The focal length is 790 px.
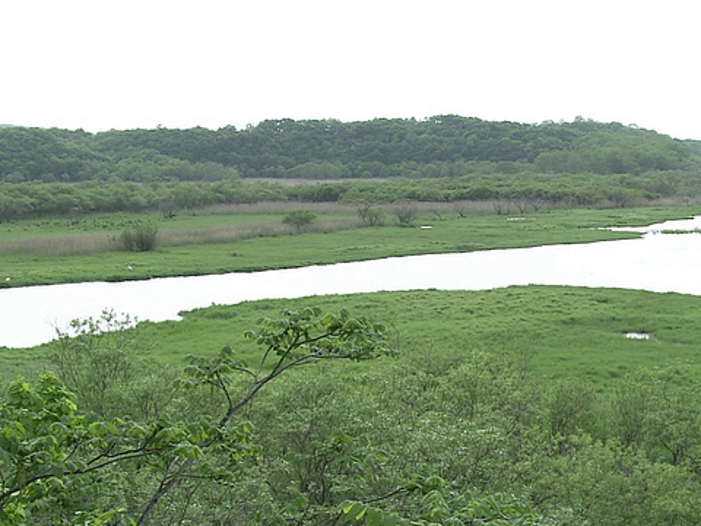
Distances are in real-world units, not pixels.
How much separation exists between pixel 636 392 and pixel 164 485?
44.2ft

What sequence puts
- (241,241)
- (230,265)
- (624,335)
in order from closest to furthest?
(624,335) → (230,265) → (241,241)

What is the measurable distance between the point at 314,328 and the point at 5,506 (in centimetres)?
263

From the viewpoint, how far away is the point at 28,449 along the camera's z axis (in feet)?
15.1

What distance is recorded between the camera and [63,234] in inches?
2743

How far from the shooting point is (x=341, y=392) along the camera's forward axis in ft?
44.2

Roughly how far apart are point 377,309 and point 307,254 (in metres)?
22.0

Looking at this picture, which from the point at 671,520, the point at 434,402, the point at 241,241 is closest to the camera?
the point at 671,520

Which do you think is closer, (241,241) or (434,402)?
(434,402)

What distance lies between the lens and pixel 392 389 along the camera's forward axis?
15.5 metres

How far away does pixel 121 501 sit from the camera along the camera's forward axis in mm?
8648

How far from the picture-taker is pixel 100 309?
127 feet

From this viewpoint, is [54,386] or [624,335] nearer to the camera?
[54,386]

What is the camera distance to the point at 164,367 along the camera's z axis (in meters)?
17.9

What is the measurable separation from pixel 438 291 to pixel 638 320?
10949mm

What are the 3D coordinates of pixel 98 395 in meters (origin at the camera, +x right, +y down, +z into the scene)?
(-5.08, 2.67, 16.08)

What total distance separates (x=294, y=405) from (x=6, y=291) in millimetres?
36025

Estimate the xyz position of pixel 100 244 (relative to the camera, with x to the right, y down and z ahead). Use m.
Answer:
(-19.20, -1.40, 61.09)

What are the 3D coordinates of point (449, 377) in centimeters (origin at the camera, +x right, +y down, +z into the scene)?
(209, 243, 1681)

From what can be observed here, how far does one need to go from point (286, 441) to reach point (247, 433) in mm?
6166

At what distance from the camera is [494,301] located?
38.8 meters

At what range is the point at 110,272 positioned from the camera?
4892 cm

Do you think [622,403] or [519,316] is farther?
[519,316]
